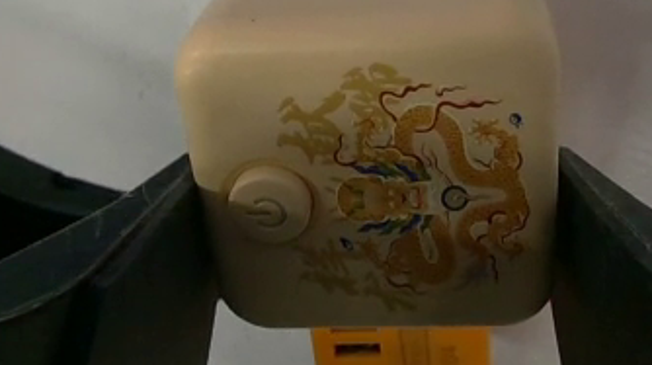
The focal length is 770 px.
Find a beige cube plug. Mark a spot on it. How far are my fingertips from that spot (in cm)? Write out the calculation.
Where the fingertips would meet: pixel (385, 165), depth ≈ 14.9 cm
Beige cube plug: pixel (369, 69), depth ≈ 11.1 cm
Forward = object depth - fingertip depth = 11.1 - 14.9 = -3.8 cm
Right of the fingertips ≈ -0.2 cm
Down from the fingertips ≈ -1.8 cm
Straight-line distance = √(forward² + right² + down²) = √((-3.8)² + (-0.2)² + (-1.8)²) = 4.2 cm
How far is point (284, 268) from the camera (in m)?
0.123
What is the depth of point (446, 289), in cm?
12.3
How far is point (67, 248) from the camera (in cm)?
9.4
